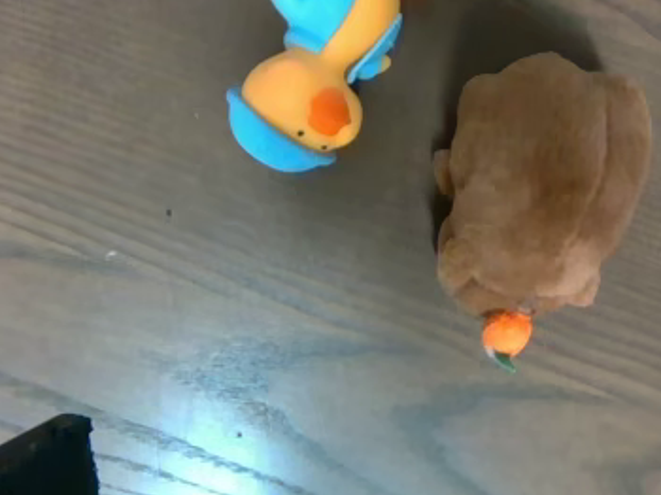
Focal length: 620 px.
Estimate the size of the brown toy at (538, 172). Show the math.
True size ≈ 10.8 cm
Opposite edges: (479, 315), (581, 71)
Size in the image = √((581 - 479)² + (315 - 71)²) = 264 px
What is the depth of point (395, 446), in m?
0.298
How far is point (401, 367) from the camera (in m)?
0.300
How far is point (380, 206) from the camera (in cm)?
30.2
